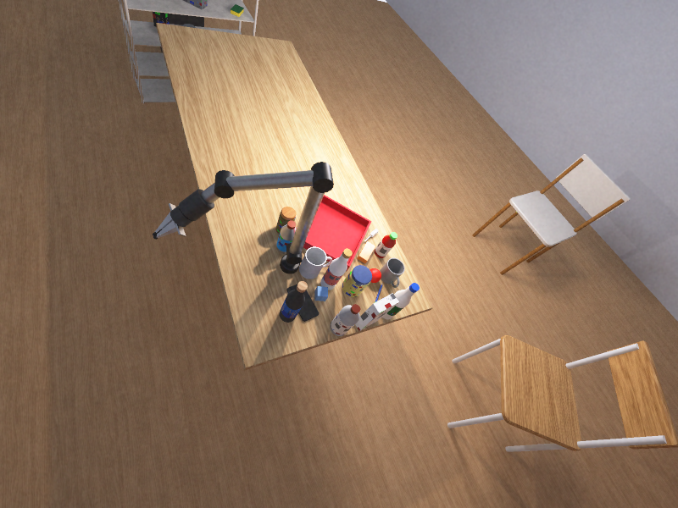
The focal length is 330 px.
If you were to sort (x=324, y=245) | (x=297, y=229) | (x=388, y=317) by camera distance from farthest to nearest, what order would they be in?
(x=324, y=245) → (x=388, y=317) → (x=297, y=229)

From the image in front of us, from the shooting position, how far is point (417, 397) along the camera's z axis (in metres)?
1.874

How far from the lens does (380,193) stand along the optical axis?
8.807 feet

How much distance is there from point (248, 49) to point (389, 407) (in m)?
2.213

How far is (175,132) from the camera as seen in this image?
91.67 inches

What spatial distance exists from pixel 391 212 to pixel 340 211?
3.932 ft

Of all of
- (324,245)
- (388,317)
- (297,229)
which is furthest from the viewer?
(324,245)

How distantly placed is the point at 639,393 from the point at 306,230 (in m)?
1.552

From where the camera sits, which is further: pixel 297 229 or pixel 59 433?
pixel 59 433

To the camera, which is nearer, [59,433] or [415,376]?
[59,433]

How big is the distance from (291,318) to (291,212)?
1.313ft

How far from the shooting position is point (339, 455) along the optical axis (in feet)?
5.232

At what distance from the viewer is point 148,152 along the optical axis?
7.097ft

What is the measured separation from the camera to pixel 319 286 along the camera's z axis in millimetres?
1216

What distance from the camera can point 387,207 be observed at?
2.624m

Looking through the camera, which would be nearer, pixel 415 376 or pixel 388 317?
pixel 388 317

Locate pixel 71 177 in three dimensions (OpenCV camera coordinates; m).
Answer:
(-1.546, -0.444, 1.901)

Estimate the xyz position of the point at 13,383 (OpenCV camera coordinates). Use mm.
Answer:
(-1339, 531, 1350)

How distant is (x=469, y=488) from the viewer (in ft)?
5.604

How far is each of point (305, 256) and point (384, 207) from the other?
1.547m

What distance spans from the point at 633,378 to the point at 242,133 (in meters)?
2.067

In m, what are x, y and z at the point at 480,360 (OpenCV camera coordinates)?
(0.927, 0.695, 2.147)

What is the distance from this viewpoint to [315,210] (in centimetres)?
96.5
